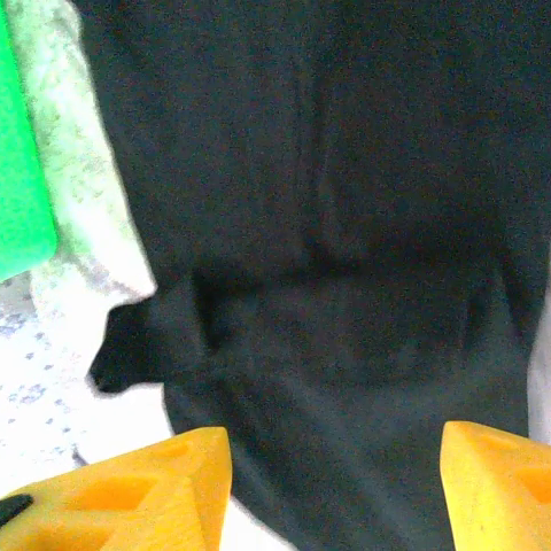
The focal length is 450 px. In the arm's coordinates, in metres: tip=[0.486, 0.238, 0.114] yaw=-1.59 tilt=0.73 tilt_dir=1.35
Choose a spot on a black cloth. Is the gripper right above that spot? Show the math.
Black cloth: at (341, 167)
Where the gripper would land: (493, 322)
Error right in the picture ≈ -0.072 m
Error up in the picture ≈ 0.049 m
Picture right, in the arm's axes = (cos(yaw), sin(yaw)) = (cos(-1.59), sin(-1.59)) = (-0.019, -1.000)
Picture up, in the arm's axes = (-sin(yaw), cos(yaw)) = (1.000, -0.019)
Move = error right × picture right + error up × picture up = -0.072 × (-0.019, -1.000) + 0.049 × (1.000, -0.019) = (0.050, 0.071) m
New position = tip + move = (0.486, 0.238) + (0.050, 0.071) = (0.536, 0.309) m
Distance to move = √(0.050² + 0.071²) = 0.087 m
Lined up (within 0.02 m)? 0.087 ≥ 0.02, so no
